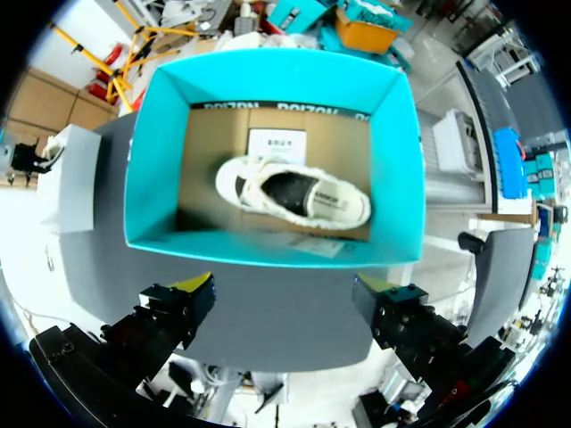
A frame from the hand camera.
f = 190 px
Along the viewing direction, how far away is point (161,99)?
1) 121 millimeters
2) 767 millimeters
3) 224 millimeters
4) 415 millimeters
3) 224 millimeters
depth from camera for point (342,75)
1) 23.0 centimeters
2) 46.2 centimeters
1) 23.0 centimeters
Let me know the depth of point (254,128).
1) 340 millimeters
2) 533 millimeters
1) 340 millimeters
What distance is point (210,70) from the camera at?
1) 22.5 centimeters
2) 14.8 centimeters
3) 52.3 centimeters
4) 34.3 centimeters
1) 22.5 centimeters
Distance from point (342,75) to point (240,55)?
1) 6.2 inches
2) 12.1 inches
1) 6.2 inches
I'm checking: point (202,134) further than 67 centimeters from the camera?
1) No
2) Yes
1) No
